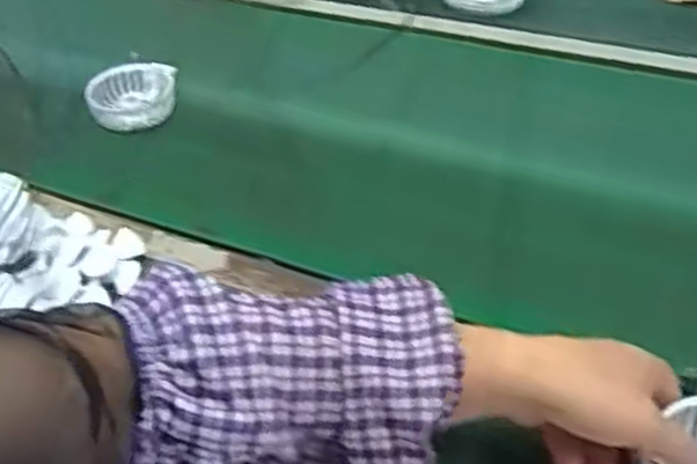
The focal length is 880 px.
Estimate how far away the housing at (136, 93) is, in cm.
92.0
